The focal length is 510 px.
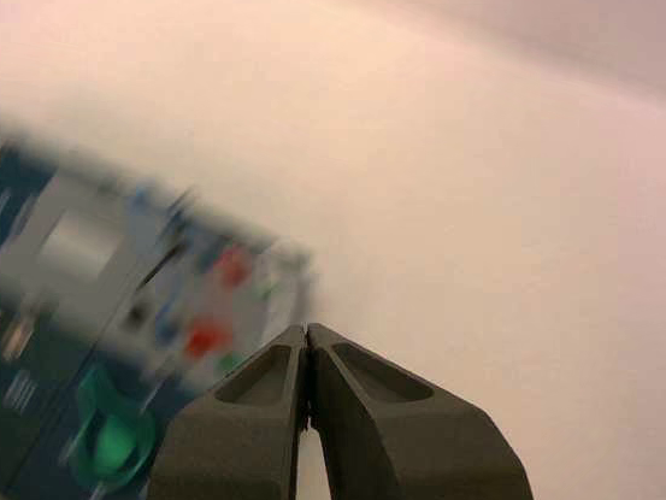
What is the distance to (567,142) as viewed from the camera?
51.1 centimetres

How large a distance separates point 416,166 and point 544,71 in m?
0.179

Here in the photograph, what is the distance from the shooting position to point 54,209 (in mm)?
347

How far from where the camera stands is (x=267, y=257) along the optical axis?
1.136 ft

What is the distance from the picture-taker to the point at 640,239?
475 mm

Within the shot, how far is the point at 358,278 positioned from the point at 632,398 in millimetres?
228

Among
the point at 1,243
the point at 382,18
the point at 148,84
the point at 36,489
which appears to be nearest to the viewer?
the point at 36,489

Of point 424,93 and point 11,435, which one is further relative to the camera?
point 424,93

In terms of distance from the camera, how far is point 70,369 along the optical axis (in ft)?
0.996

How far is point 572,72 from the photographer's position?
1.782 ft

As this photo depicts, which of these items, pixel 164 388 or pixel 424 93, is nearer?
pixel 164 388

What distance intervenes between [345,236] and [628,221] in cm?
25.1

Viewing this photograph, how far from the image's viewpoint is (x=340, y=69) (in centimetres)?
52.8

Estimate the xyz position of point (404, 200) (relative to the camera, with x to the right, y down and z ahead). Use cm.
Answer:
(6.3, -4.4, 47.4)

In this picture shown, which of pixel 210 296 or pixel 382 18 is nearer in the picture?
pixel 210 296

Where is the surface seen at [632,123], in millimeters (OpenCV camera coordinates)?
(286, -122, 525)

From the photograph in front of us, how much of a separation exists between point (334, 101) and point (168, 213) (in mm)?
231

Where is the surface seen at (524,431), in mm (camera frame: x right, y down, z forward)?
(143, 137, 400)

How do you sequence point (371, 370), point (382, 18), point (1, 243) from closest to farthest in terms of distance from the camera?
point (371, 370), point (1, 243), point (382, 18)

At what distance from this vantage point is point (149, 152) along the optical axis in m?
0.472

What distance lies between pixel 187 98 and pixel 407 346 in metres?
0.317

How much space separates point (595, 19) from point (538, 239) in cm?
22.0

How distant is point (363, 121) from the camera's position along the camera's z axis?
0.506 meters
